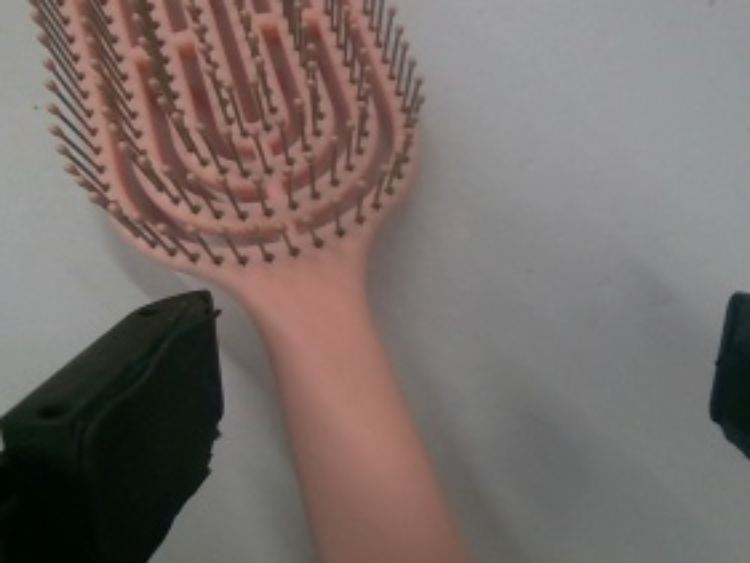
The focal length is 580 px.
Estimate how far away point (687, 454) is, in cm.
13.3
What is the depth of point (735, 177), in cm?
15.0
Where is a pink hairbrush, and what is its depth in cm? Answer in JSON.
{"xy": [233, 86], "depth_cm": 11.7}
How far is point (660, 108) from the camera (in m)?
0.152
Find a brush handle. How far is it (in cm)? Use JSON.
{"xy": [391, 548], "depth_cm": 10.1}
